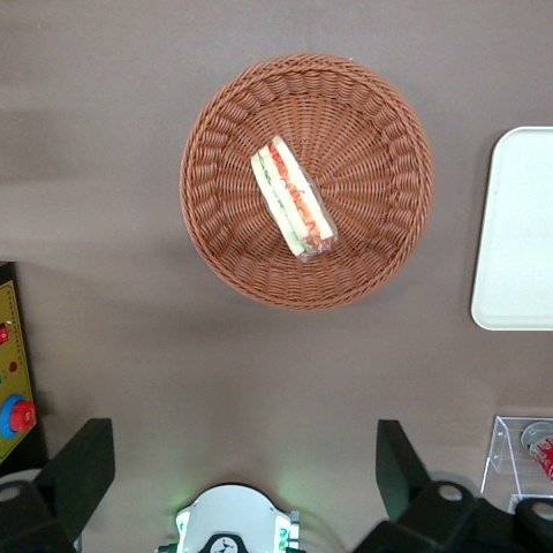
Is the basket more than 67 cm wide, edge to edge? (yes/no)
No.

